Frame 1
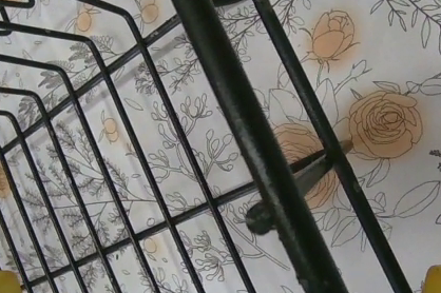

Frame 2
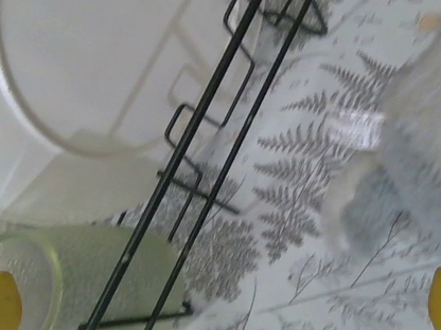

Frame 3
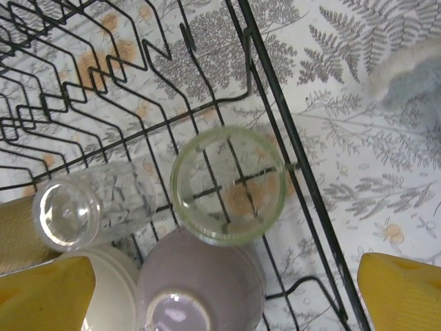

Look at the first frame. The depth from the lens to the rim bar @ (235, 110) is 5.6 cm.
